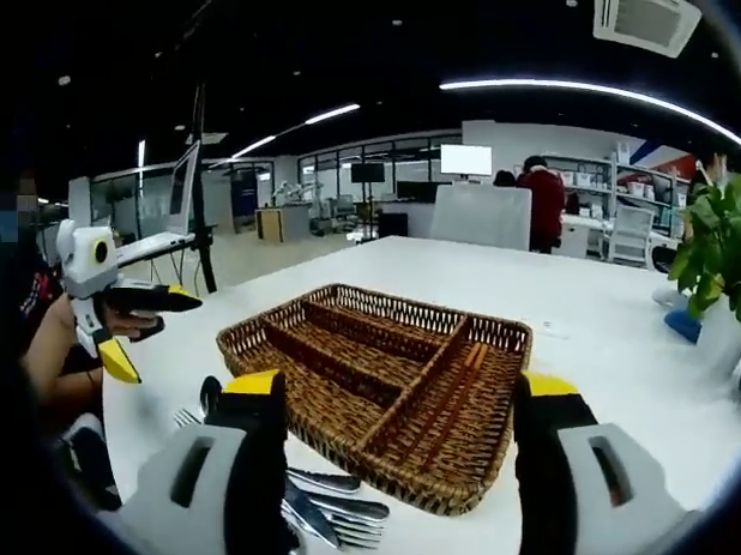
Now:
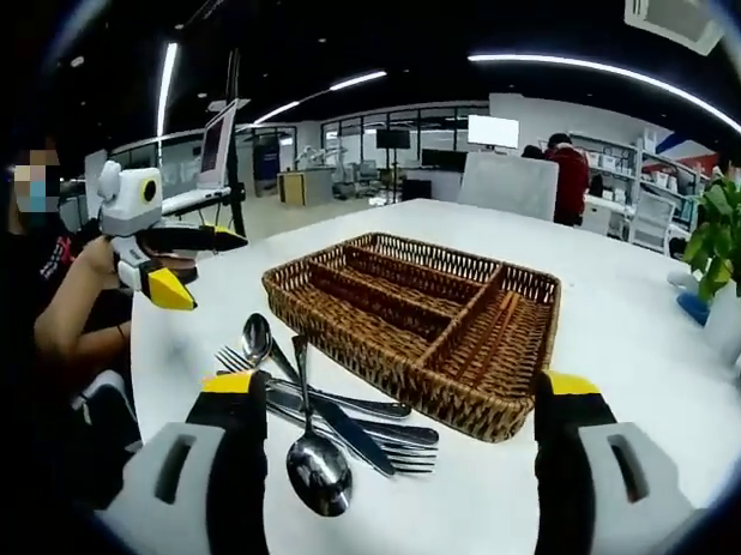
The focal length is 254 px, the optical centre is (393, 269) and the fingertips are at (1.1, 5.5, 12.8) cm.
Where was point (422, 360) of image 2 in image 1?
[365, 439]
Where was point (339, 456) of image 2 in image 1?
[289, 524]
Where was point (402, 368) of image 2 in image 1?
[342, 448]
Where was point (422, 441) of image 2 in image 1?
[371, 515]
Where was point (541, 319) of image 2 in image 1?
[511, 372]
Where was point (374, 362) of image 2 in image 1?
[318, 437]
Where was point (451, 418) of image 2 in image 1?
[401, 495]
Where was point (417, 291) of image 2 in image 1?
[376, 350]
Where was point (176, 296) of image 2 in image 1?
[123, 370]
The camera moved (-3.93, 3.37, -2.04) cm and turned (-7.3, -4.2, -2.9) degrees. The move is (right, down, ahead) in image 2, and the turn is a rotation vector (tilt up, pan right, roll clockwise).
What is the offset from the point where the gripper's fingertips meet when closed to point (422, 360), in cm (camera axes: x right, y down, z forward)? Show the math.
Same point in image 1: (365, 439)
Lens distortion: too large to triangulate
Depth by eye ≈ 19.6 cm
Right of the camera ≈ 2.3 cm
Down from the camera ≈ 7.4 cm
Offset = (right, down, depth) - fingertips = (2.3, 7.4, 19.6) - (1.1, 5.5, 12.8) = (1.2, 1.9, 6.8) cm
Would the fingertips close on that exact spot? no
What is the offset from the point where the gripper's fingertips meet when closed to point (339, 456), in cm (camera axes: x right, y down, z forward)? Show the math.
Same point in image 1: (289, 524)
Lens distortion: too large to triangulate
Depth by eye ≈ 14.8 cm
Right of the camera ≈ -4.0 cm
Down from the camera ≈ 13.9 cm
Offset = (right, down, depth) - fingertips = (-4.0, 13.9, 14.8) - (1.1, 5.5, 12.8) = (-5.1, 8.4, 2.0) cm
Would the fingertips close on that exact spot? no
